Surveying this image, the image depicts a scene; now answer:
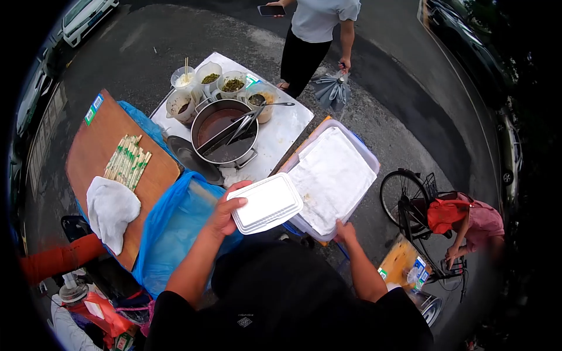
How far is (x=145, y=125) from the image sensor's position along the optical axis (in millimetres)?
542

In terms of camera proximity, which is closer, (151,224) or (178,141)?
(151,224)

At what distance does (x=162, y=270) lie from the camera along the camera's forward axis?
1.644 ft

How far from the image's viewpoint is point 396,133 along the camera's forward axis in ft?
6.04

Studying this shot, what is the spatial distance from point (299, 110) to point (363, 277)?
0.87 meters

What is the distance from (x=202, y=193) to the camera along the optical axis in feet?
1.73

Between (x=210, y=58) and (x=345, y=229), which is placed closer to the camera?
(x=345, y=229)

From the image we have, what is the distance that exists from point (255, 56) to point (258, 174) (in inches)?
60.40

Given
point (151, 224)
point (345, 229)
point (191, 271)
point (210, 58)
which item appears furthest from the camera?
point (210, 58)

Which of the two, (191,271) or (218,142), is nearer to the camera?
(191,271)

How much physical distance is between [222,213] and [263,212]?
0.317 ft

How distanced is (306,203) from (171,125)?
0.84 meters

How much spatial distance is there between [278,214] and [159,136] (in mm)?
532

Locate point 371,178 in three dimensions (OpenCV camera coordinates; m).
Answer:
(0.414, -0.010, 0.792)

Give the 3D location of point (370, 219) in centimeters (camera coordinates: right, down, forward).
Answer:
(89.9, 40.5, 169.8)

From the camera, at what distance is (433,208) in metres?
1.02

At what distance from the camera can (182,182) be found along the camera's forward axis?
51.5 cm

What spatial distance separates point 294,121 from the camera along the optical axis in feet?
3.10

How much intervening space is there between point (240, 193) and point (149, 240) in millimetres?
421

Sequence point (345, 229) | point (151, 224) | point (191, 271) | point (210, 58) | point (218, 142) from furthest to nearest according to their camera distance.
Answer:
1. point (210, 58)
2. point (218, 142)
3. point (345, 229)
4. point (151, 224)
5. point (191, 271)

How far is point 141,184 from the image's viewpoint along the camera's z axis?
0.50 metres

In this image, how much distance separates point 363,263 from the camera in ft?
1.69

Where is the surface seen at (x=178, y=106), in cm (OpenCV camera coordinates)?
(-53.9, -37.5, 74.8)
